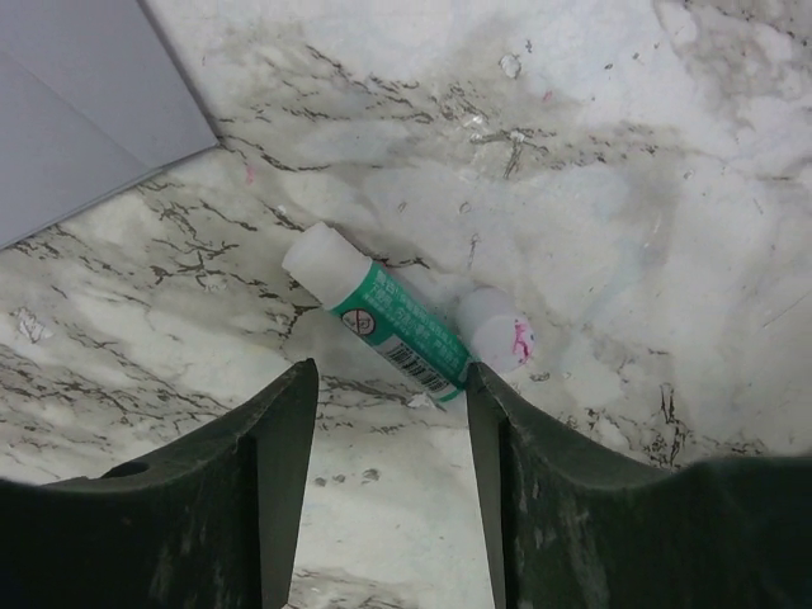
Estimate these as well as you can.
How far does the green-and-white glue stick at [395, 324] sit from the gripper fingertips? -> Approx. 1.7 centimeters
